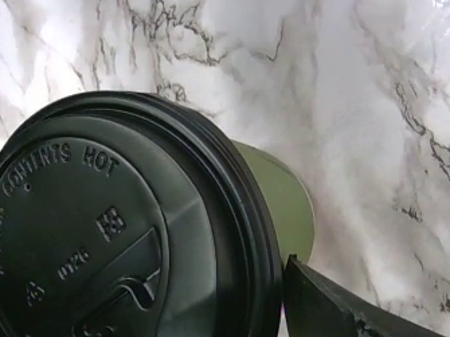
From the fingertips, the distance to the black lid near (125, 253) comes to 3.1 centimeters.
